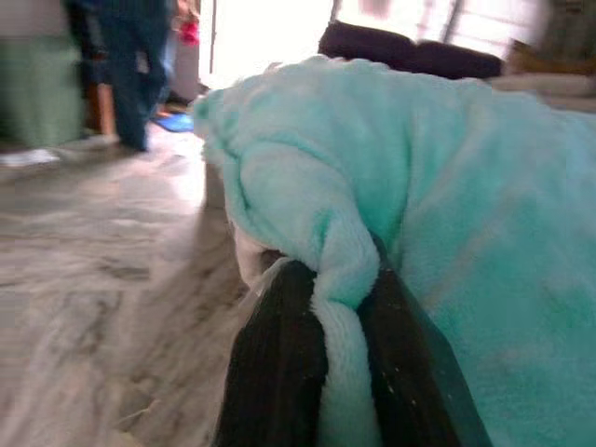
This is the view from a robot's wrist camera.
Between point <224, 156> and point <480, 356>, the one closer to the camera is point <480, 356>.
Between point <57, 329> and point <372, 212>, the one closer to the camera is point <372, 212>.
In this image, the depth of point <516, 196> is roughly 107mm.
The range from the camera to point <540, 177> is 113mm.
Looking through the camera, point <327, 155> is about 99mm away.
